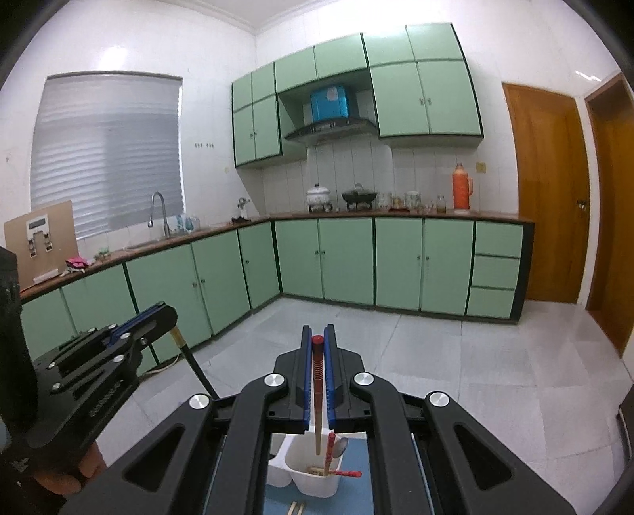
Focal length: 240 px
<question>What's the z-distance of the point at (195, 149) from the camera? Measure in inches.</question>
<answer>About 73.3 inches.</answer>
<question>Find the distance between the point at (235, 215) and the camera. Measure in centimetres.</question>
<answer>About 240.8 centimetres.</answer>
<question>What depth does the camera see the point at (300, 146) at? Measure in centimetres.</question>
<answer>About 221.6 centimetres.</answer>
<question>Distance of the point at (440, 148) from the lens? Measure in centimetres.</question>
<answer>About 172.2 centimetres.</answer>
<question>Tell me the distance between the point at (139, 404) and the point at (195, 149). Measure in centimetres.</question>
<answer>About 208.9 centimetres.</answer>
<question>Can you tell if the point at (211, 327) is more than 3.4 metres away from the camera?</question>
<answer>No.</answer>
